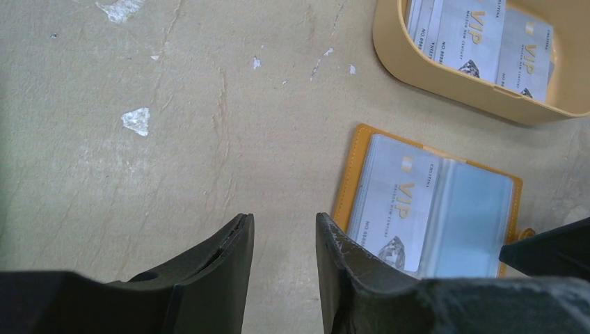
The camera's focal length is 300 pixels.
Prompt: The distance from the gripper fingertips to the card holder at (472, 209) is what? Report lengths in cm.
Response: 16.5 cm

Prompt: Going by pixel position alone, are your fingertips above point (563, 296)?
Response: yes

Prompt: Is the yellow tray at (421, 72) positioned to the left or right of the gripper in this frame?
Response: right

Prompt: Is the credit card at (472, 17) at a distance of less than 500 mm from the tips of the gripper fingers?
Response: yes

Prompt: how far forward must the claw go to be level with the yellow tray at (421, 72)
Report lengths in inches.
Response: 4.1 in

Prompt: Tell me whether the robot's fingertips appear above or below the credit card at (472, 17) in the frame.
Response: below

